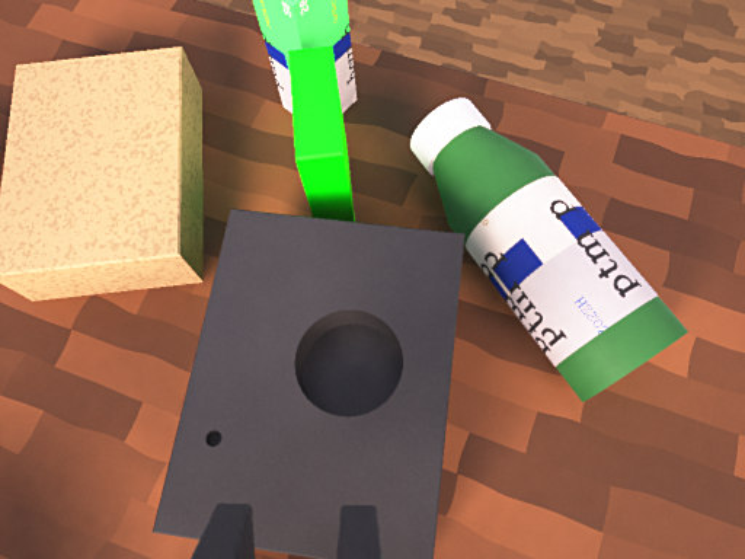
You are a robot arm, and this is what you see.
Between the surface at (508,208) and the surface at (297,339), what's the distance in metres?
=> 0.086 meters
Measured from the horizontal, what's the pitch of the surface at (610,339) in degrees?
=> 25 deg
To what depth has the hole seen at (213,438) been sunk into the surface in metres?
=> 0.004 meters
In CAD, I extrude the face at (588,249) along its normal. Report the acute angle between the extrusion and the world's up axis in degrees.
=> 13 deg
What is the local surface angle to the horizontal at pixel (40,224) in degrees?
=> 0 deg
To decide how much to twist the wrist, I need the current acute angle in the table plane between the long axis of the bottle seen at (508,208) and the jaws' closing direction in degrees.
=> 57 deg
